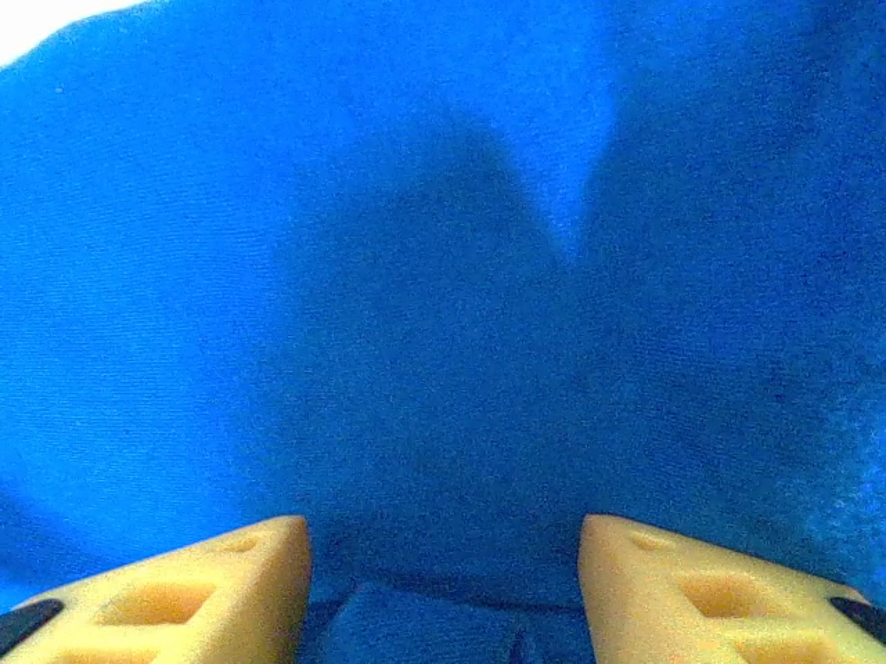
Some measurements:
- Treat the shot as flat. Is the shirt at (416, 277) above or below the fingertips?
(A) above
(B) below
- (A)
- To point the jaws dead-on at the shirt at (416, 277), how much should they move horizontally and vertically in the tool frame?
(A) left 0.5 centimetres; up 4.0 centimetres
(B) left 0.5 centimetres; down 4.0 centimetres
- (A)
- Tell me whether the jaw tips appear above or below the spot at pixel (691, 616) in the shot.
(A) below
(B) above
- (B)
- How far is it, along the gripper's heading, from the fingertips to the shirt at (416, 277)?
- 2.3 centimetres.
